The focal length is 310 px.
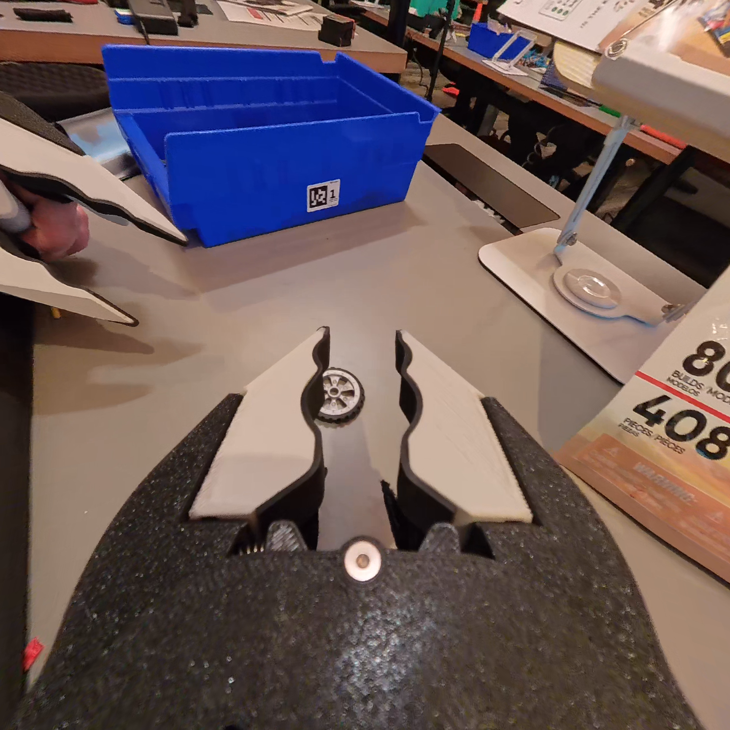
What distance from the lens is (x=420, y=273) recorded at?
1.094 ft

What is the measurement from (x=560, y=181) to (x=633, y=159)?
1099mm

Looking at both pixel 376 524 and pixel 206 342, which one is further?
pixel 206 342

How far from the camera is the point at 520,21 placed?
0.29 meters

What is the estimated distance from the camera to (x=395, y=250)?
0.35m

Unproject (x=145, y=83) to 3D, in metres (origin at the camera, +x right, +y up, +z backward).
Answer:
(-0.238, 0.305, -0.333)

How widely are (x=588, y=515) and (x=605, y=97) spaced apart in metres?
0.34

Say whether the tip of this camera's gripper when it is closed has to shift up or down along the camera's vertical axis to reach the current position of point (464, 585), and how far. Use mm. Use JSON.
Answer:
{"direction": "down", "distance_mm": 50}

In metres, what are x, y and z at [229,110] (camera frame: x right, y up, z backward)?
(-0.172, 0.322, -0.388)

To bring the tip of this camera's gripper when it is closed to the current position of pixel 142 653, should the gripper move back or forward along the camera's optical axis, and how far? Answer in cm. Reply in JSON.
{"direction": "back", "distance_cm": 11.1}

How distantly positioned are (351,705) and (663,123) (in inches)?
14.15

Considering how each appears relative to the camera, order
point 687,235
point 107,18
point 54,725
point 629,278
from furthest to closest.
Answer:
point 687,235
point 107,18
point 629,278
point 54,725

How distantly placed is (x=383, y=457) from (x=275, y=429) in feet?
0.47

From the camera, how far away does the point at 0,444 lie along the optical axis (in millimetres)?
172

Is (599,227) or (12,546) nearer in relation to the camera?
(12,546)

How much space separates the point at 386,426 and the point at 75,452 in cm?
19.7

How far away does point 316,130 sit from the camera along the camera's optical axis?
0.902ft

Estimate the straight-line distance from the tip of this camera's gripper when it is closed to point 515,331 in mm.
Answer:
210

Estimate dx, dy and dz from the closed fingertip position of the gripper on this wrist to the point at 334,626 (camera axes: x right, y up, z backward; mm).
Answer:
(-5, -52, 108)

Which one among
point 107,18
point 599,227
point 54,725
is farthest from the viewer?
point 107,18

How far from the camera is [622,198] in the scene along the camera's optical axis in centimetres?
222.4

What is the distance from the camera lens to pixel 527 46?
1.52m

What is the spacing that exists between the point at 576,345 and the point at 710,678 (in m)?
0.23

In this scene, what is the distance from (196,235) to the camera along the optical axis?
1.047 ft

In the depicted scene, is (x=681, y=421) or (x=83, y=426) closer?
(x=681, y=421)

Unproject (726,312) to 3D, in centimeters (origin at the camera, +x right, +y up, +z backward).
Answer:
(19.2, 2.8, -16.3)

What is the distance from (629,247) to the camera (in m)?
0.43
